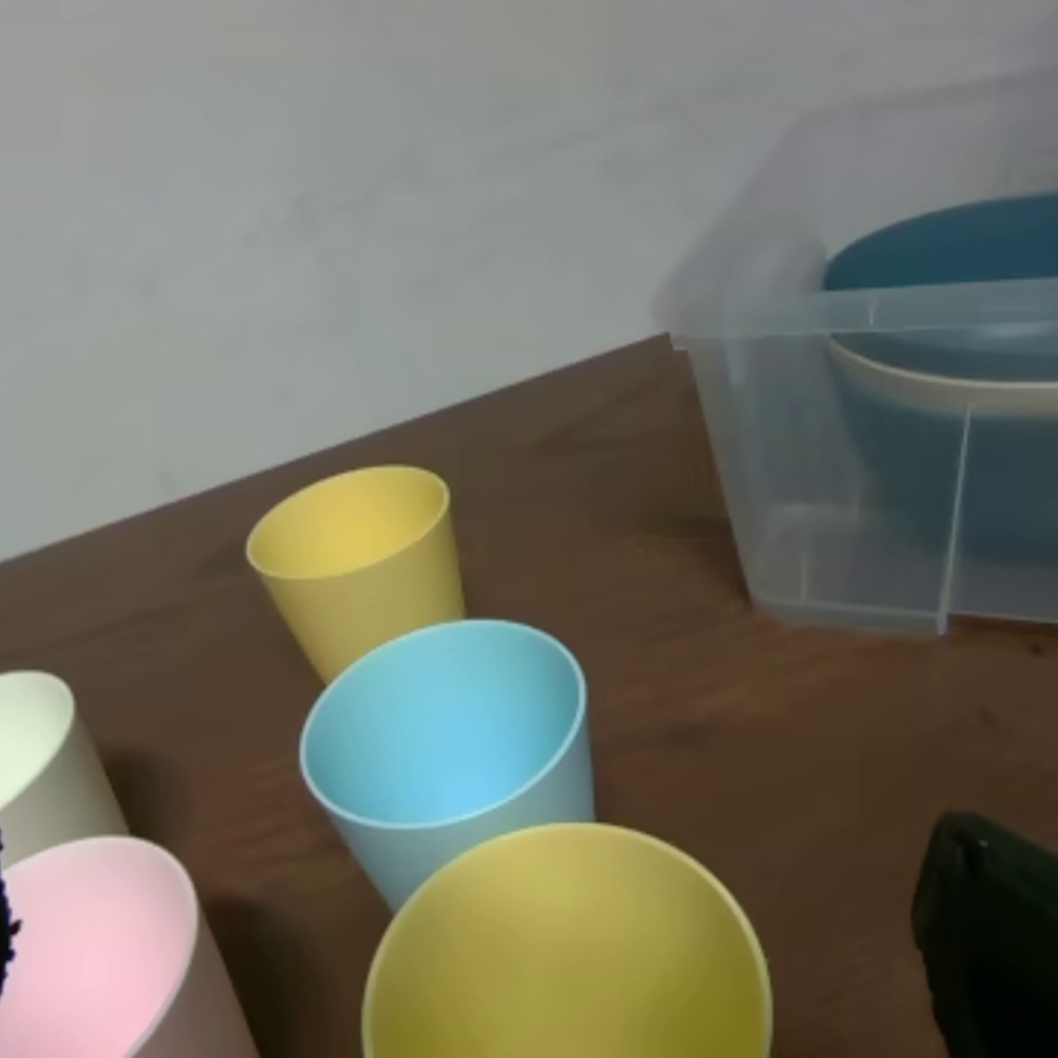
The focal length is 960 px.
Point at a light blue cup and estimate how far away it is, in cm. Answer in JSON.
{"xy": [445, 750], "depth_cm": 31.0}
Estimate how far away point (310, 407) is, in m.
0.652
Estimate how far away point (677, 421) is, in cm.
56.4
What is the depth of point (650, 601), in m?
0.422
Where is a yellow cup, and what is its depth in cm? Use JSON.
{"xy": [568, 944], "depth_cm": 22.3}
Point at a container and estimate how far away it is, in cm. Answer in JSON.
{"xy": [1038, 445], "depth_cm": 29.6}
